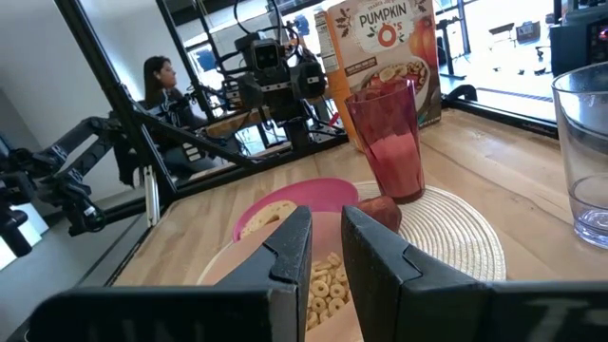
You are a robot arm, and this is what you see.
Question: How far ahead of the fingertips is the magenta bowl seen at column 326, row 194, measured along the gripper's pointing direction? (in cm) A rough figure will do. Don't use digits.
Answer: thirty-seven centimetres

